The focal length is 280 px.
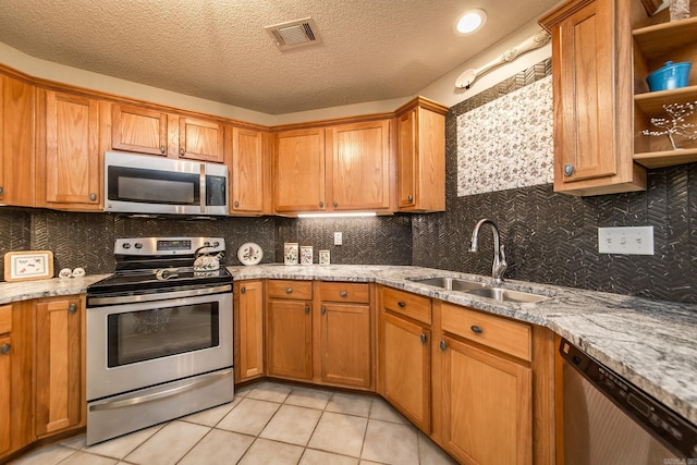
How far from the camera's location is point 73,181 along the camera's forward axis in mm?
1908

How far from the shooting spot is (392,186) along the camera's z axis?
2.38 meters

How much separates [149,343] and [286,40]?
2.17 m

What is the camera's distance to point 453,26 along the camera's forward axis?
1.74 meters

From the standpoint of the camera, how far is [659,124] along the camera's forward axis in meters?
1.13

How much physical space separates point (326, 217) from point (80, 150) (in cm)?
190

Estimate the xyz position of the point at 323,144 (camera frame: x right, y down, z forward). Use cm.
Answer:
(-22, -80, 252)

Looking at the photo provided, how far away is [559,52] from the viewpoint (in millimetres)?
1276

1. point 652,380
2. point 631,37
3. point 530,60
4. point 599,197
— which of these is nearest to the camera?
point 652,380

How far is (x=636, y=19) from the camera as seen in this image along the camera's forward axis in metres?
1.11

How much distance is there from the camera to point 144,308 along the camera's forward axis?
1765 millimetres

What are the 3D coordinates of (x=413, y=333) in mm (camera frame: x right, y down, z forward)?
(395, 618, 1699)

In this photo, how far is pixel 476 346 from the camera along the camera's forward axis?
1295mm

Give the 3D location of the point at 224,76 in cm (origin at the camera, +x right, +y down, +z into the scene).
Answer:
(-100, -126, 226)

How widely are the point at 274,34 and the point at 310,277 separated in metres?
1.66

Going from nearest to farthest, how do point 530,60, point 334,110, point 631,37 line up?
point 631,37
point 530,60
point 334,110

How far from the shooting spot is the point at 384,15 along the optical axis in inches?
64.8

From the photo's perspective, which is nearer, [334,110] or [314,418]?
[314,418]

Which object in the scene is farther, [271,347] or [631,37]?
[271,347]

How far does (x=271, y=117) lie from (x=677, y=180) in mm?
3004

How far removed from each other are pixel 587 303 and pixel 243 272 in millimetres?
2138

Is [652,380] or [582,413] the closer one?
[652,380]

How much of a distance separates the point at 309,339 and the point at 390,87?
7.35ft
